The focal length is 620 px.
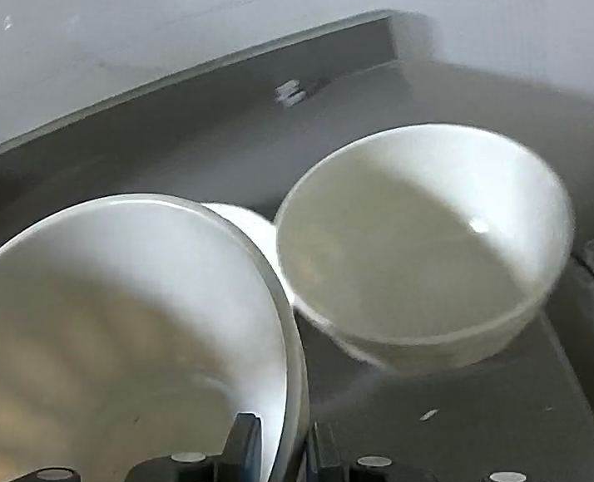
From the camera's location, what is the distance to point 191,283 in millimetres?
191

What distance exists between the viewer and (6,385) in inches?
7.65

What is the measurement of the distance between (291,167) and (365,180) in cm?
13.3

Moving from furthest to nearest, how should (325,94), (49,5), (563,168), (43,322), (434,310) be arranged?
(563,168)
(325,94)
(49,5)
(434,310)
(43,322)

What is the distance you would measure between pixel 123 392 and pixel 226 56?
40.5 cm

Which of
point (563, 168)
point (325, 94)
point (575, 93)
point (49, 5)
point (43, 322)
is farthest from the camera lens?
point (563, 168)

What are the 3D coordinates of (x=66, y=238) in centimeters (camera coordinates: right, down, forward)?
(-7.6, -0.1, 19.4)

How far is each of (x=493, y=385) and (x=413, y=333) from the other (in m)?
0.058

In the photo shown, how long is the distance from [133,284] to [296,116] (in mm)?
364

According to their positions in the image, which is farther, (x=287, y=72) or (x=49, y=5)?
(x=287, y=72)

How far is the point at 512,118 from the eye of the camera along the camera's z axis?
25.62 inches

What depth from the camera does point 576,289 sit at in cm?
61.7

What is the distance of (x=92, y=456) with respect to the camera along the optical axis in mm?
201

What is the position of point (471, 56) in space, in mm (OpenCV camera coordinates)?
(176, -188, 590)

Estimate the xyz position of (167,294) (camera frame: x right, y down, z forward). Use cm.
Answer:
(-4.2, 1.7, 19.7)

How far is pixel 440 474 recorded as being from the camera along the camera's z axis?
291mm

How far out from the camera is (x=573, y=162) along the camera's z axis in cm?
70.9

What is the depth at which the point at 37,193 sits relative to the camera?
571mm

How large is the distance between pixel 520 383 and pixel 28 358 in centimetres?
24.7

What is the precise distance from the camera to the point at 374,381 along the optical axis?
340 millimetres

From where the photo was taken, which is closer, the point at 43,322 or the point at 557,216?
the point at 43,322

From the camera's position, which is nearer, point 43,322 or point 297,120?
point 43,322

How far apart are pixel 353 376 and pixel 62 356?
185 millimetres
